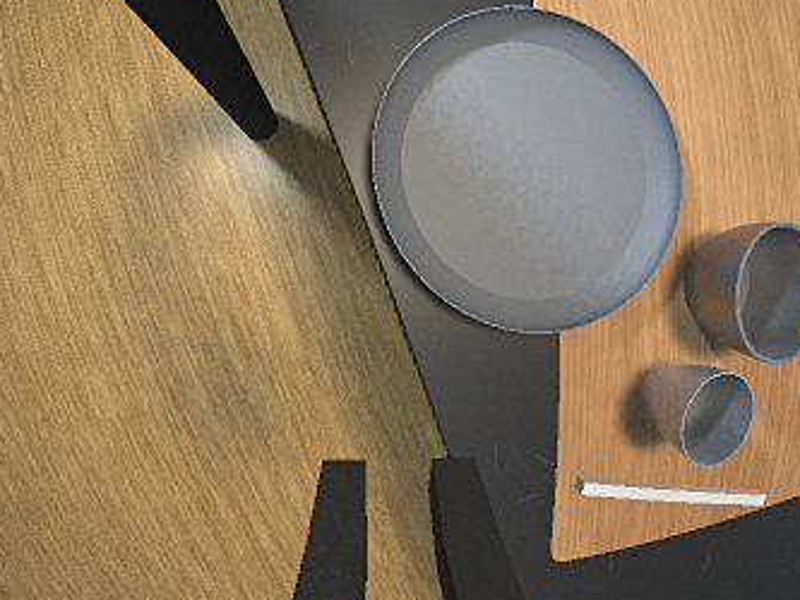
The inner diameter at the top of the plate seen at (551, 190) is 23.6 centimetres.
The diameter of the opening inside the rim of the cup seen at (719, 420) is 6.9 centimetres.
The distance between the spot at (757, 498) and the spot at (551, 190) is 37.1 centimetres.
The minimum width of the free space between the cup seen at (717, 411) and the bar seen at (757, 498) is 5.5 centimetres.
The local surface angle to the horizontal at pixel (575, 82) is 0°.
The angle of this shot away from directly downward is 9°.
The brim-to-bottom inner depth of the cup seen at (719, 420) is 8.1 centimetres.
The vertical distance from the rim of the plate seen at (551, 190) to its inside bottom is 2.1 centimetres.
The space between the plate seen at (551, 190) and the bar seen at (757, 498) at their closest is 13.1 centimetres.
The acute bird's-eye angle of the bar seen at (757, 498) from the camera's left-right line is 12°.
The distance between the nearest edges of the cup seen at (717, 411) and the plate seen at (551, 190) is 6.5 centimetres.
